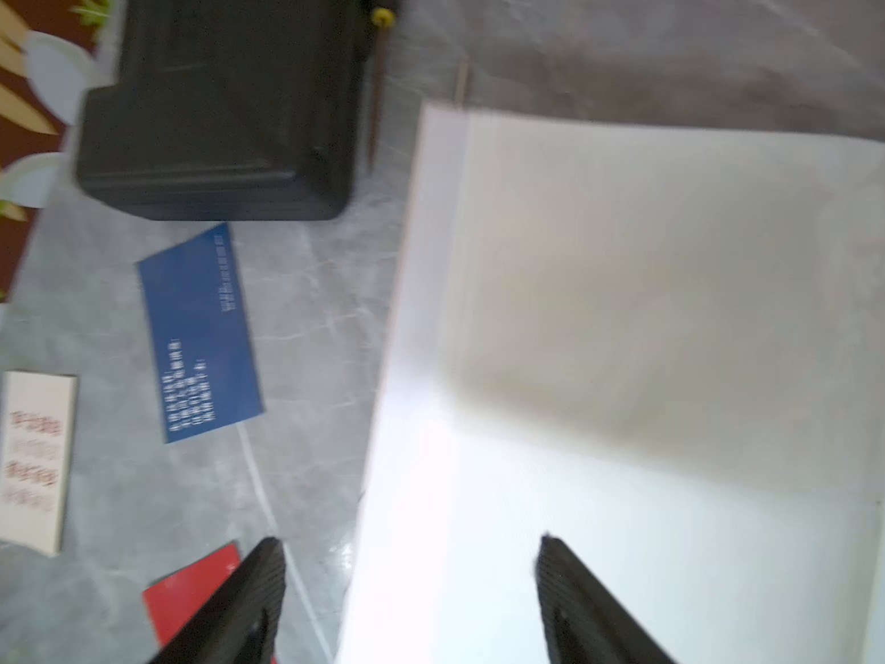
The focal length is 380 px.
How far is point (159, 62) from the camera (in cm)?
24.2
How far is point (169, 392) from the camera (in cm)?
30.6
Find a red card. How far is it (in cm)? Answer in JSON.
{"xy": [184, 590], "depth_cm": 28.7}
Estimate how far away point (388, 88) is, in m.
0.265
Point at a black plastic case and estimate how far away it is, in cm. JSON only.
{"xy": [218, 134], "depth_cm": 22.6}
